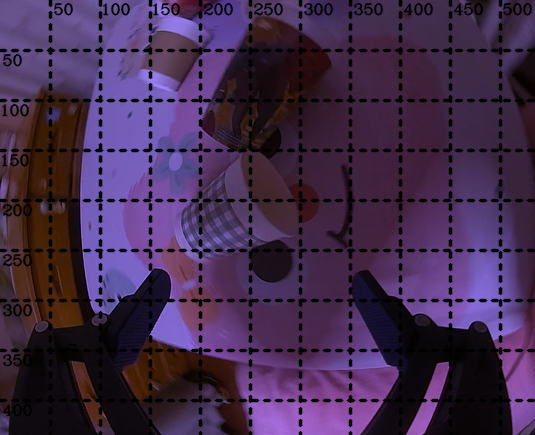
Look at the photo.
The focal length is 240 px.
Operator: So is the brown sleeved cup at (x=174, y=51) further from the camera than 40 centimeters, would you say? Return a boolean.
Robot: false
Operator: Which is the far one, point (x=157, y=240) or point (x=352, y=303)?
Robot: That's point (x=157, y=240).
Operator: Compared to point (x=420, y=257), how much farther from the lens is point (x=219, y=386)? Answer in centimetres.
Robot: It's 77.5 centimeters farther away.
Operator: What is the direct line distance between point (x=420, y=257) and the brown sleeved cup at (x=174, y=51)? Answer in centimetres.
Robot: The distance is about 41.2 centimeters.
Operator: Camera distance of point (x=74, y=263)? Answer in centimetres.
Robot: I'd say 56.9 centimeters.
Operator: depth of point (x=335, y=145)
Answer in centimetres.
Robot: Its depth is about 24.9 centimeters.
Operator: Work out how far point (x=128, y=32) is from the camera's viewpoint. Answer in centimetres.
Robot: Estimated at 37.8 centimeters.
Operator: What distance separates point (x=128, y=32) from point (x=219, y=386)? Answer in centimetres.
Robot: 150.7 centimeters
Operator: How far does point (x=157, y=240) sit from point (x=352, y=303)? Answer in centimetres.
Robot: They're about 28.7 centimeters apart.
